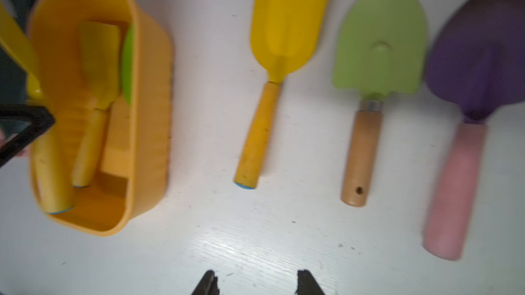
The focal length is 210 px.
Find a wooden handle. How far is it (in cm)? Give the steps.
Position in the image: (255, 147)
Edges: (244, 187), (271, 82)
Size in pixels = sqrt((271 - 244)^2 + (187 - 82)^2) = 108 px
Real size ≈ 10.1 cm
Distance = focal length * real size / size in pixels = 210 * 10.1 / 108 = 19.6 cm
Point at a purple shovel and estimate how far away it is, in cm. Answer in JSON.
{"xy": [491, 59], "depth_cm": 15.9}
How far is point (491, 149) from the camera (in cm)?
17.6
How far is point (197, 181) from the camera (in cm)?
25.8
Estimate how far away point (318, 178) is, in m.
0.217
